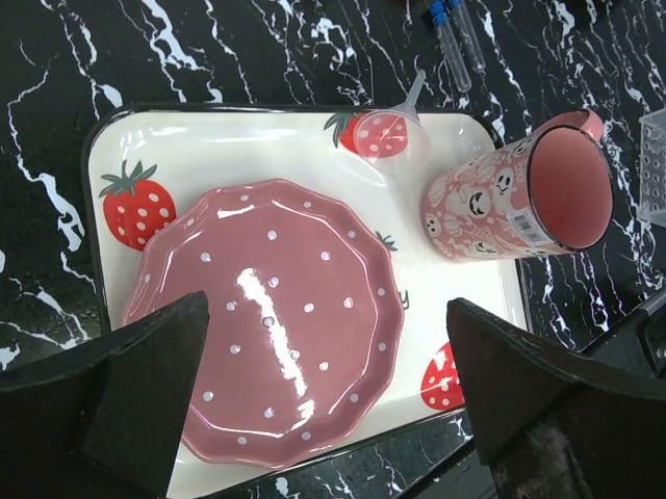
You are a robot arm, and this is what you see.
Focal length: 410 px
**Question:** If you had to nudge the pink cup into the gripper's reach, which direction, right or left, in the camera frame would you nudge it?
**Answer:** left

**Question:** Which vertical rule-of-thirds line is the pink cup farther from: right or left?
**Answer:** left

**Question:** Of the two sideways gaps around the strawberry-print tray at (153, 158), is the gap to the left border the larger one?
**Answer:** no

